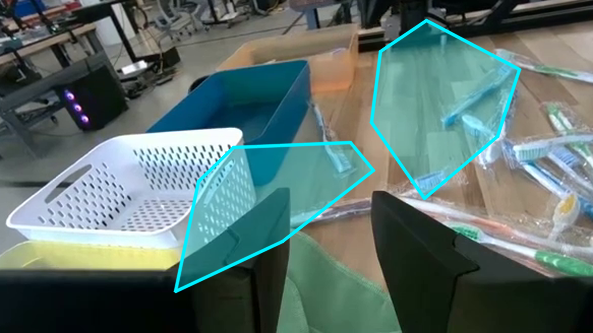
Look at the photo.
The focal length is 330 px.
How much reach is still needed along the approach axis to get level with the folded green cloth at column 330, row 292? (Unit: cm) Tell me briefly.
Close to 11.0 centimeters.

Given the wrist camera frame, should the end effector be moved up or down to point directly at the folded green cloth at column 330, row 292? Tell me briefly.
Go down to aim at the folded green cloth at column 330, row 292.

